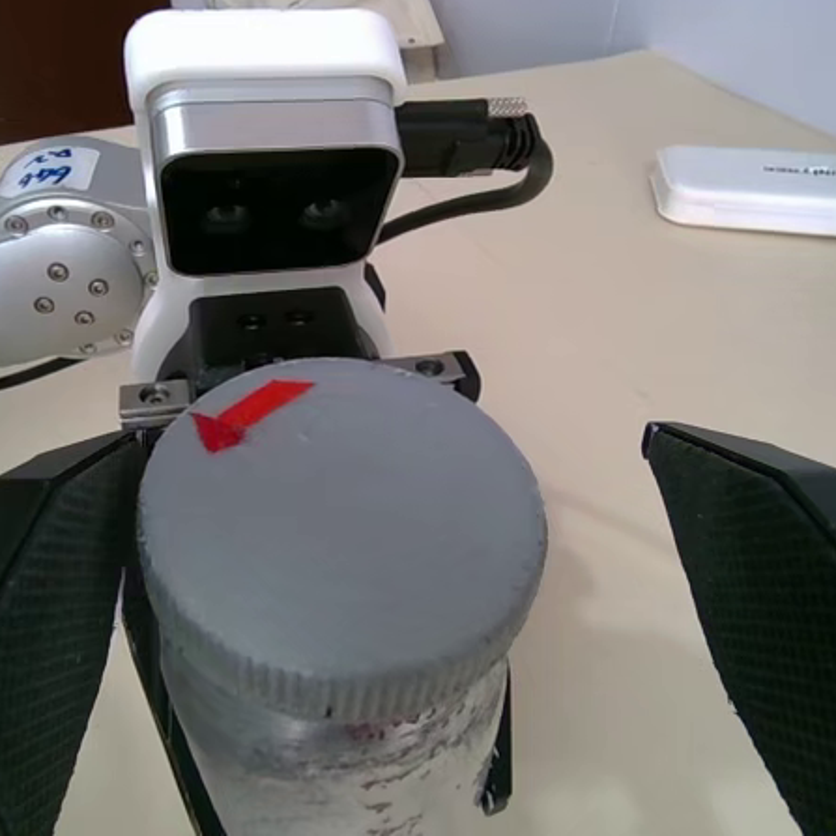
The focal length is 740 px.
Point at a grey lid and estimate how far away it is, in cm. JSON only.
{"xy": [343, 563], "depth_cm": 7.8}
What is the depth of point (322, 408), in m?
0.099
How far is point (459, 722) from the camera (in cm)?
8.2
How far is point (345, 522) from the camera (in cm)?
8.3
